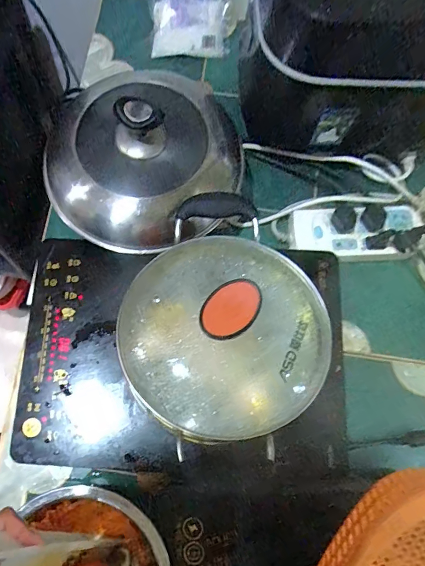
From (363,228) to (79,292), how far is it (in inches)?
15.82

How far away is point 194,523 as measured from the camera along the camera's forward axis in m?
0.42

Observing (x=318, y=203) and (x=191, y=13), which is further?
(x=191, y=13)

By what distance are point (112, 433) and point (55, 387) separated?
0.09 m

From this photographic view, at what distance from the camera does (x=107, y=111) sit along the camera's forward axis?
1.765 feet

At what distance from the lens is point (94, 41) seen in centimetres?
70.8

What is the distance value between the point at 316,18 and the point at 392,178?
237 millimetres

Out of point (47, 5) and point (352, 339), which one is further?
point (47, 5)

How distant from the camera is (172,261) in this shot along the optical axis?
1.453 feet

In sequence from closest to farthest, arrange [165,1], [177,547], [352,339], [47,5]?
[177,547], [352,339], [165,1], [47,5]

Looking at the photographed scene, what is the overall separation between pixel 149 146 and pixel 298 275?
233 millimetres

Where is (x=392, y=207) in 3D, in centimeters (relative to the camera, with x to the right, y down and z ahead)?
(24.9, -9.8, 61.8)

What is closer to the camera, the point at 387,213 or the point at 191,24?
the point at 387,213

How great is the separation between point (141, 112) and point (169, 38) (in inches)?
11.60

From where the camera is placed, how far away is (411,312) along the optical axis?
0.61 metres

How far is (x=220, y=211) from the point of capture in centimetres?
45.1

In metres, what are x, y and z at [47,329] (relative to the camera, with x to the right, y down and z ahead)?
(-0.218, 0.063, 0.498)

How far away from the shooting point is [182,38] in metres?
0.69

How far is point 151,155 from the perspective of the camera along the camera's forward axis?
503 mm

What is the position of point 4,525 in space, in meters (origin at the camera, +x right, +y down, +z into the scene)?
(-0.176, 0.206, 0.294)

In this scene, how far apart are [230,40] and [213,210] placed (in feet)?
1.30

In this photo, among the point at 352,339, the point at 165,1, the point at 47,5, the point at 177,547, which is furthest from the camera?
the point at 47,5

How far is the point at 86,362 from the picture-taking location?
48.6 centimetres
